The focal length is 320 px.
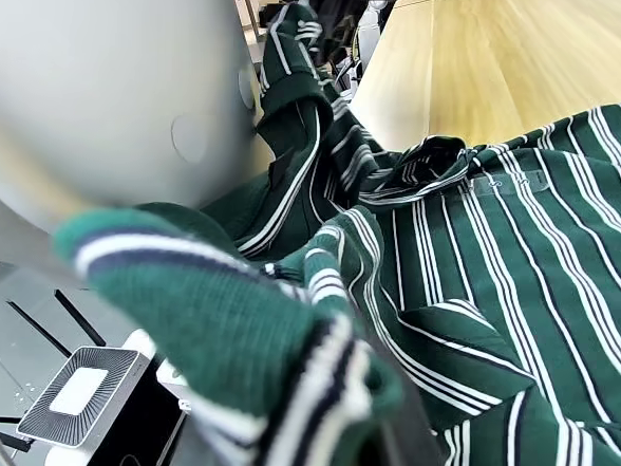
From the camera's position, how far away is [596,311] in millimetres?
158

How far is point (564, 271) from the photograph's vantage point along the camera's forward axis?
0.581 ft

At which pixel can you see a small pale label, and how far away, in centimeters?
(493, 183), 23.4 centimeters

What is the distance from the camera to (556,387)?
0.452ft

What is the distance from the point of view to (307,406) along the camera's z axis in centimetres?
5.5

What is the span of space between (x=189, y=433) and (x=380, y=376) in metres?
0.038

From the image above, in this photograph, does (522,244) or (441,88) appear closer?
(522,244)

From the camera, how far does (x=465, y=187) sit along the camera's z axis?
235mm

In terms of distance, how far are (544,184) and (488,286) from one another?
0.330 ft

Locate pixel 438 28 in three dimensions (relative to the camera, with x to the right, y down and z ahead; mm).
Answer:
(226, -359, 581)

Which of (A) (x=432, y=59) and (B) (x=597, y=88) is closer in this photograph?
(B) (x=597, y=88)

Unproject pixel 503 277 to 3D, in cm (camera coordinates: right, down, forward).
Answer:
(11.0, 2.5, 18.0)

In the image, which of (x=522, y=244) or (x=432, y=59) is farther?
(x=432, y=59)

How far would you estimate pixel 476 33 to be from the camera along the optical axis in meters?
0.512

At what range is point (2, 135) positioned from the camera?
0.110 m

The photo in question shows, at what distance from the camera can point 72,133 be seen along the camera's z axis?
4.93 inches

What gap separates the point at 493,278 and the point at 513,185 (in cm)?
8.7

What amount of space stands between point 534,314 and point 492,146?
0.470 ft
